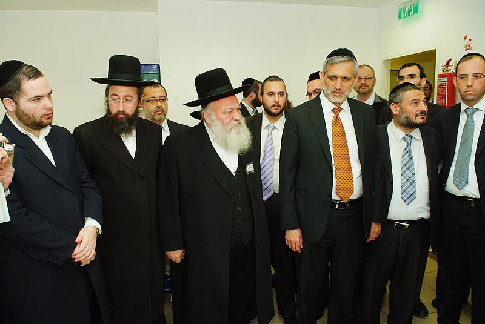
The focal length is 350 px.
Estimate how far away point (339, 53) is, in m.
1.725
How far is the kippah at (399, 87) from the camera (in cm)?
194.0
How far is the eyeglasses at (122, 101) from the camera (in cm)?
170.0
